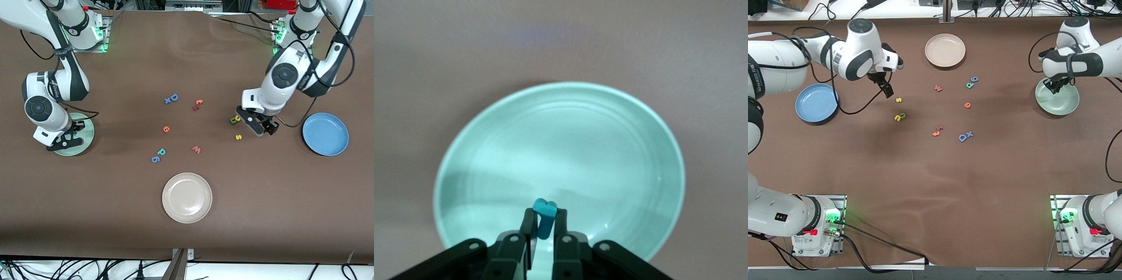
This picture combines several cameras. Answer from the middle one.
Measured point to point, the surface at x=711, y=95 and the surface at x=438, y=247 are 28.0 cm apart.
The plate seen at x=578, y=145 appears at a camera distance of 18.6 cm.
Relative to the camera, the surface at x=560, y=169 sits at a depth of 19.1 cm.
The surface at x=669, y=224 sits 20.1 cm from the camera.
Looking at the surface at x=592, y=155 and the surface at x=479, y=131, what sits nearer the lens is the surface at x=479, y=131.
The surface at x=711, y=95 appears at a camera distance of 19.5 cm.
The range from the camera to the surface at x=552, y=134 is 17.9 cm.
